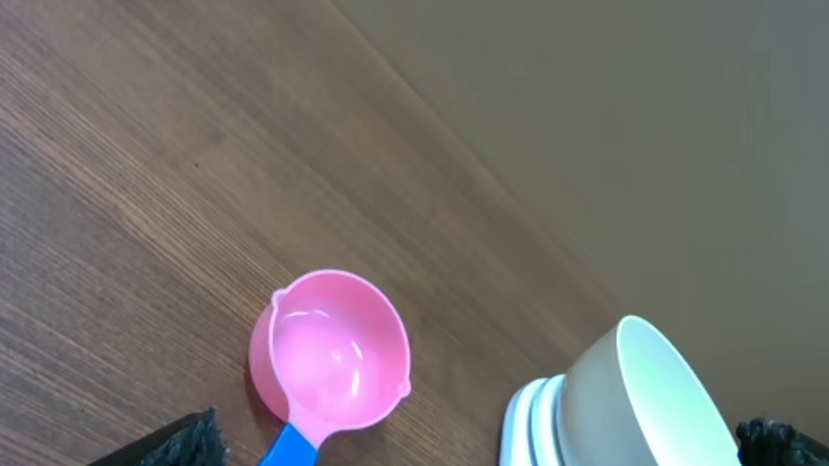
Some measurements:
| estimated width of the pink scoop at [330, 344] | 7 centimetres |
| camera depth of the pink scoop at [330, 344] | 28 centimetres |
